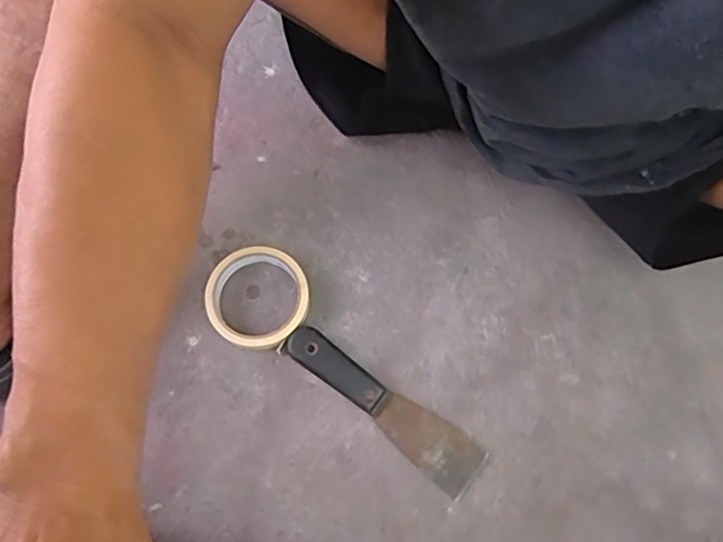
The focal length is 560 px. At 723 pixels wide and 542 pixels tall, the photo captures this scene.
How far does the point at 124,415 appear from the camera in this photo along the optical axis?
0.251 m

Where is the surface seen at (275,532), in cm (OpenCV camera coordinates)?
(-7.2, 22.0, 46.9)

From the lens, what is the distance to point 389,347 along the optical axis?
519 mm

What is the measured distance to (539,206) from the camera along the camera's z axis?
0.577m

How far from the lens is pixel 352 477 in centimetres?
48.0

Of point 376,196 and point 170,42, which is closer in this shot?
point 170,42

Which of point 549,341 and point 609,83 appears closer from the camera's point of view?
point 609,83

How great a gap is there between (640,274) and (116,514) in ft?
1.655

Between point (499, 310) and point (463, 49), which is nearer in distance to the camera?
point (463, 49)

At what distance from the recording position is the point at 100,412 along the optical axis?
0.244m

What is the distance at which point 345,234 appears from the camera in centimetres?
55.1

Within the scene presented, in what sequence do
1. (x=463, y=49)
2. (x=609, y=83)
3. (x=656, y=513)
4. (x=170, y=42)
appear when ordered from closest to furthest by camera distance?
(x=170, y=42)
(x=609, y=83)
(x=463, y=49)
(x=656, y=513)

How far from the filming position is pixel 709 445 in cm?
48.9

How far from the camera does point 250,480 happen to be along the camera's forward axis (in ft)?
1.570

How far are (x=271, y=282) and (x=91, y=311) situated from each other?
293 mm

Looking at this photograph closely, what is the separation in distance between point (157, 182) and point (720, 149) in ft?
1.171

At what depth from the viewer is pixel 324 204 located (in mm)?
562

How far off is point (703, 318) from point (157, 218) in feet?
1.664

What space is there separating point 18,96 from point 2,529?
11.30 inches

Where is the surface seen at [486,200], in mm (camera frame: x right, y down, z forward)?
(128, -73, 571)

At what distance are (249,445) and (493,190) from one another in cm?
34.5

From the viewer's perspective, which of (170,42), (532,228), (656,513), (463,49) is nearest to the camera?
(170,42)

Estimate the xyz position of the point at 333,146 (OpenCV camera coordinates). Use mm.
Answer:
(-30, -131, 583)
